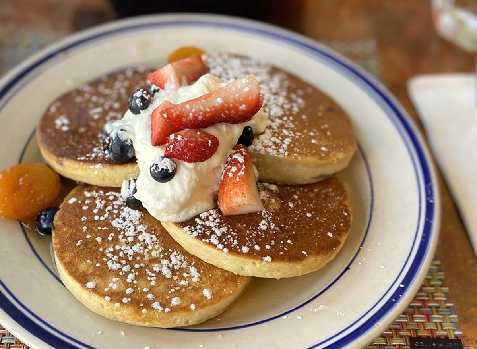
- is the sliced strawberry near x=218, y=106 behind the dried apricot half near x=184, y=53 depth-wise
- No
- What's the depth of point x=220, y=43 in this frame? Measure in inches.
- 20.4 in
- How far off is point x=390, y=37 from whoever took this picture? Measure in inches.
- 23.7 in
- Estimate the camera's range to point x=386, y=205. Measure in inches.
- 16.9 in
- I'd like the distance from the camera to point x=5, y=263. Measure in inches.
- 15.2 in
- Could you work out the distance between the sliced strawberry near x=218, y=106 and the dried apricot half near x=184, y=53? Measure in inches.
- 3.9 in
